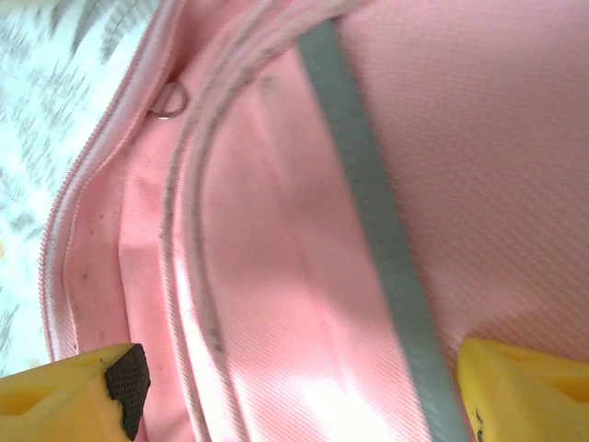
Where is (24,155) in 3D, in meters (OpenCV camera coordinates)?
(-0.155, -0.037, 0.202)

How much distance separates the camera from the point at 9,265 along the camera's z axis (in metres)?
0.221

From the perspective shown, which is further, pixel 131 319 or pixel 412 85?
pixel 131 319

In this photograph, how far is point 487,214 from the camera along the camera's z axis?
0.280 ft

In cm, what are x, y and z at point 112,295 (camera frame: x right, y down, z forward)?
(-7.2, 2.9, 13.9)

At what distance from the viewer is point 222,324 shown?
0.377 ft

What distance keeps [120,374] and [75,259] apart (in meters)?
0.070

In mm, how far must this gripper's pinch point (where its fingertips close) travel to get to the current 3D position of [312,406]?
21

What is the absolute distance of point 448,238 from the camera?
0.089m

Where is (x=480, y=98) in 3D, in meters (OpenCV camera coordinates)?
(0.045, -0.030, 0.087)

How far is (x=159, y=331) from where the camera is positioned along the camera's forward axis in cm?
13.3

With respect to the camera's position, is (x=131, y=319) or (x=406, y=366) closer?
(x=406, y=366)

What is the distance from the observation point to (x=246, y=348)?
11.1 centimetres

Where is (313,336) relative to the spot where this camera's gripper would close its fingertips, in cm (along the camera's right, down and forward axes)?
(0.3, -0.2, 1.0)

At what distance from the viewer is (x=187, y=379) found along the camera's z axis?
0.121m

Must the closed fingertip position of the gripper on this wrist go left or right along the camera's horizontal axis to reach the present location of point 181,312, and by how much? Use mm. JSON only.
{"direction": "left", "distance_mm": 40}

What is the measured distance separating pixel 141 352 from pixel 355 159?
0.076 m

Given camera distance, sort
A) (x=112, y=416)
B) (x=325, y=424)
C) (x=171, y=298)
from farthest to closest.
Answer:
(x=171, y=298) → (x=325, y=424) → (x=112, y=416)

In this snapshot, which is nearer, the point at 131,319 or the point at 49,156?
the point at 131,319

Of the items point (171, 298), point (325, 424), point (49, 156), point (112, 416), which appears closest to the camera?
point (112, 416)

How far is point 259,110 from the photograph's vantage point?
11.4 cm

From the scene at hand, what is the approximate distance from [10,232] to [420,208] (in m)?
0.241

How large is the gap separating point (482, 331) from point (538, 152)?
1.72 inches

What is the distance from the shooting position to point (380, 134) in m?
0.097

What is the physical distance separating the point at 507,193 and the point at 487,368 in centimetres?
4.0

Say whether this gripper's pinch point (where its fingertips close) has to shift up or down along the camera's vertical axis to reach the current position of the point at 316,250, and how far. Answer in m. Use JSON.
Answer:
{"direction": "up", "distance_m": 0.027}

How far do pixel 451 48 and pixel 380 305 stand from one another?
0.223 feet
